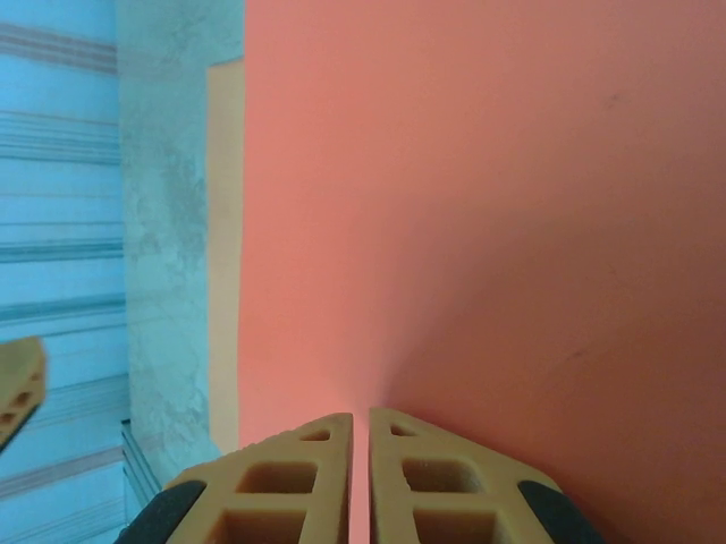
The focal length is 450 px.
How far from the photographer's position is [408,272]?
0.08 m

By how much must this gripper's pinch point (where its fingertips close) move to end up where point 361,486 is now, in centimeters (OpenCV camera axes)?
(0.0, 1.3, 0.2)

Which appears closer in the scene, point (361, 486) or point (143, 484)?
point (361, 486)

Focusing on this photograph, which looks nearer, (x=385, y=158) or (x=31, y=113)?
(x=385, y=158)

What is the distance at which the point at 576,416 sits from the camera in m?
0.06

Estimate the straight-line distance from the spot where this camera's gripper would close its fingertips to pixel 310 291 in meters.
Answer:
0.04

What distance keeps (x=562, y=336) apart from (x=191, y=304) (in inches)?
13.77

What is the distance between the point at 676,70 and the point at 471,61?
28mm

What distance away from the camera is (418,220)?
8.0 centimetres

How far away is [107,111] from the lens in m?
0.53

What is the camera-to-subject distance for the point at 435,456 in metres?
0.07

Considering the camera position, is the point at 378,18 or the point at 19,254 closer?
the point at 378,18

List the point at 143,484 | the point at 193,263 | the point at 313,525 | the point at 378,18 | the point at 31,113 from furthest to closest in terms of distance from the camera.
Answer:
the point at 143,484 > the point at 31,113 > the point at 193,263 > the point at 378,18 > the point at 313,525

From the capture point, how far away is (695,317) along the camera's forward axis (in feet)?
0.16

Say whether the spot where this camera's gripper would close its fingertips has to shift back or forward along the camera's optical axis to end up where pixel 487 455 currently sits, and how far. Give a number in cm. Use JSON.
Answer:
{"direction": "back", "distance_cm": 2.2}

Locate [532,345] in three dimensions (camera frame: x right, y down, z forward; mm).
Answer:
(25, 11, 65)

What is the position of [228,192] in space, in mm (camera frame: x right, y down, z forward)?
(-88, -51, 297)

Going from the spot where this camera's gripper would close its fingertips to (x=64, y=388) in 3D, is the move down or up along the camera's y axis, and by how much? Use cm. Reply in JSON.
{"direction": "down", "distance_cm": 11.9}

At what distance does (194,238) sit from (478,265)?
318 mm

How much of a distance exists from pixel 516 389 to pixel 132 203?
0.51 meters

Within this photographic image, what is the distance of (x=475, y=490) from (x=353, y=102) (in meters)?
0.07

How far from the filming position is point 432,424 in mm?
89

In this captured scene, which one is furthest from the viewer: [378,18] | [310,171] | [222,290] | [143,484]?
[143,484]

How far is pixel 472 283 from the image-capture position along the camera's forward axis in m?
0.07

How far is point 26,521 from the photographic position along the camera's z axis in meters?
0.58

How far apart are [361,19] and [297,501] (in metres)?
0.08

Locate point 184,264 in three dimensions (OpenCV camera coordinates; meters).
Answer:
(-0.148, -0.004, 0.374)
